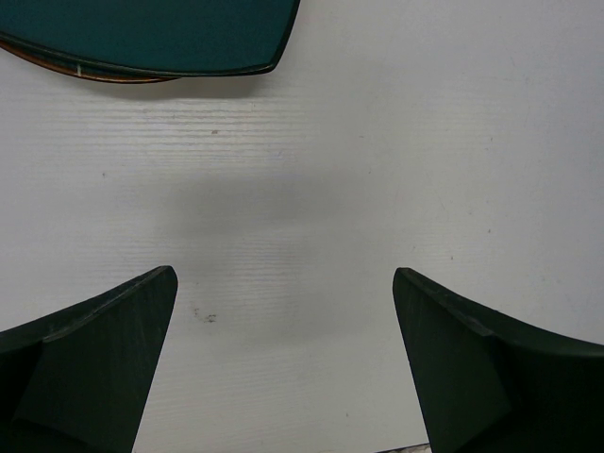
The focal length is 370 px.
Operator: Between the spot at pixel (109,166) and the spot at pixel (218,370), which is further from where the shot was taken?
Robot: I'd go with the spot at pixel (218,370).
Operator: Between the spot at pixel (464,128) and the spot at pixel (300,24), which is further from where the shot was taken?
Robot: I'd go with the spot at pixel (464,128).
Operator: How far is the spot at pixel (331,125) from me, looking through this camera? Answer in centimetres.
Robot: 25.6 cm.
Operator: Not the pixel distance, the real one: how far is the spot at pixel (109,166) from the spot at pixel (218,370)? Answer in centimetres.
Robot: 16.0 cm or so.
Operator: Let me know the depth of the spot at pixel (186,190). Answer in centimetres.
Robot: 24.3 cm from the camera.
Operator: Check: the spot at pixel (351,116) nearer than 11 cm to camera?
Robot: Nope.
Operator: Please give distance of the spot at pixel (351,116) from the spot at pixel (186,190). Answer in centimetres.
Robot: Around 12.4 cm.
